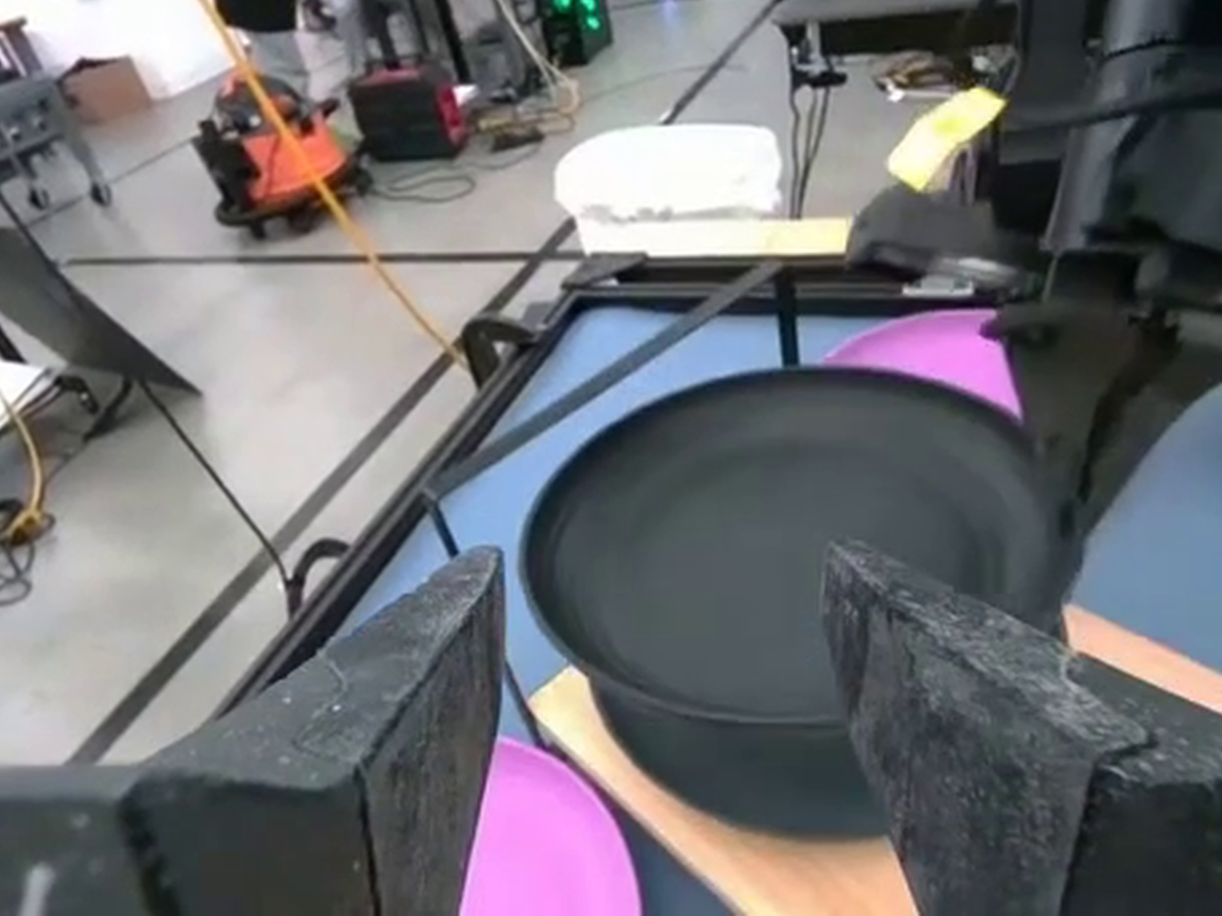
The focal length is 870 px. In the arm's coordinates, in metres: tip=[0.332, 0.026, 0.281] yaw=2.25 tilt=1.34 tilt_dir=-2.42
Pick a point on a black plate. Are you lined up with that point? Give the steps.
Black plate: pixel (788, 554)
Where the gripper would land if lowered straight down: below the picture
Error right in the picture ≈ 0.036 m
Error up in the picture ≈ 0.179 m
Picture right, in the arm's axes = (cos(yaw), sin(yaw)) = (cos(2.25), sin(2.25)) = (-0.628, 0.778)
Picture up, in the arm's axes = (-sin(yaw), cos(yaw)) = (-0.778, -0.628)
Move = error right × picture right + error up × picture up = 0.036 × (-0.628, 0.778) + 0.179 × (-0.778, -0.628) = (-0.162, -0.084) m
New position = tip + move = (0.332, 0.026) + (-0.162, -0.084) = (0.170, -0.058) m
Length of the move = √((-0.162)² + (-0.084)²) = 0.182 m
Lined up (within 0.02 m)? 0.182 ≥ 0.02, so no
